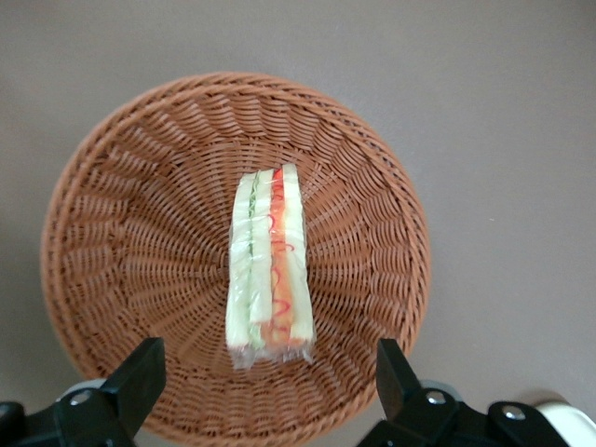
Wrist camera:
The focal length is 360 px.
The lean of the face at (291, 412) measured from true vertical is 32 deg.
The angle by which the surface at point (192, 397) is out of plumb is 35 deg.
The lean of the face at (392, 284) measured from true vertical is 25 deg.
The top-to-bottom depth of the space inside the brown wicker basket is 4.9 centimeters.
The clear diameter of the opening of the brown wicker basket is 27.2 centimeters.
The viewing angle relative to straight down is 6 deg.
